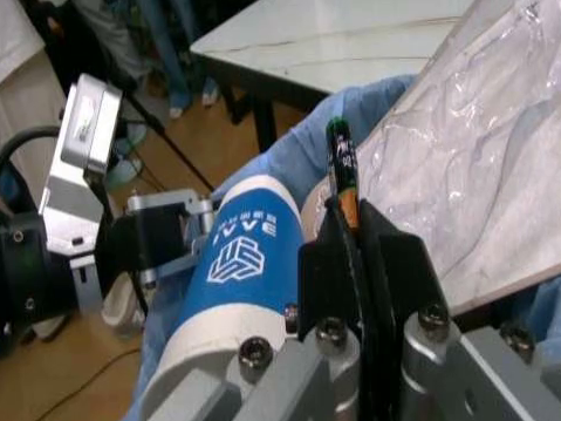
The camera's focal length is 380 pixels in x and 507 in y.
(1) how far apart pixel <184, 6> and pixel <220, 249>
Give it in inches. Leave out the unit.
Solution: 97.3
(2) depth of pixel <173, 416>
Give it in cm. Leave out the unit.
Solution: 7.0
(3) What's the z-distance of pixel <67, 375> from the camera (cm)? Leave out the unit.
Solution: 146.1
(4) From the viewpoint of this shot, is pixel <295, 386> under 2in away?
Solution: No.
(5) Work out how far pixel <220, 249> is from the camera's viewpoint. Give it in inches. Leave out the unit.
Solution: 7.8
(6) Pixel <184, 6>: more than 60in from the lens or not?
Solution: Yes.
